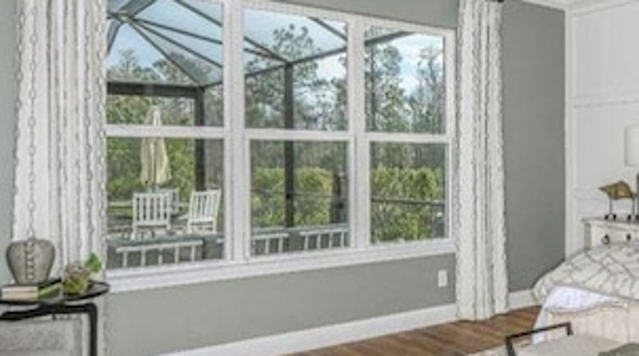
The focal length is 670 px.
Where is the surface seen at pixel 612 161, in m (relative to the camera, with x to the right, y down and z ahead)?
(2.60, -0.15, 5.59)

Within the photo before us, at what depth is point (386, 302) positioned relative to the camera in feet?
16.7

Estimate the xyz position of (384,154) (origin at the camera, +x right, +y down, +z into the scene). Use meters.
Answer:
(0.53, -0.18, 5.23)

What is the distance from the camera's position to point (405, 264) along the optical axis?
17.1 ft

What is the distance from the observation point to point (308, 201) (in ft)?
16.1

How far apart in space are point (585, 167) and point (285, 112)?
114 inches

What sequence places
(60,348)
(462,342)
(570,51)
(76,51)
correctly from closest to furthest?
(60,348) < (76,51) < (462,342) < (570,51)

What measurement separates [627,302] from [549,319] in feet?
1.63

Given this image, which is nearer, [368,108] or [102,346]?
[102,346]

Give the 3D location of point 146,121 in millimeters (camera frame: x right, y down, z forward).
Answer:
(-1025, -346, 4342)

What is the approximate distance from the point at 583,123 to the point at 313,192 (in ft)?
8.88

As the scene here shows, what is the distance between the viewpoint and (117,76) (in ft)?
14.0

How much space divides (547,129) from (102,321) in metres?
3.99

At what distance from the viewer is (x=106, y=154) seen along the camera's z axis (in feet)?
13.7

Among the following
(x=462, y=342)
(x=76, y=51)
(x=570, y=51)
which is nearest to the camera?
(x=76, y=51)

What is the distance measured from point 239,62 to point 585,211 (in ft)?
11.2

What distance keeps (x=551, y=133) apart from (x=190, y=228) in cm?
336

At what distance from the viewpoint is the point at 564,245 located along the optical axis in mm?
5999

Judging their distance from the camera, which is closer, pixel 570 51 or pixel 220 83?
pixel 220 83

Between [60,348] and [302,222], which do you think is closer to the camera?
[60,348]

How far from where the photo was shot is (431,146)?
18.0 feet

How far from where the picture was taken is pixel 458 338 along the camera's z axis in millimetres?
4848

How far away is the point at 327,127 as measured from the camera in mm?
4963
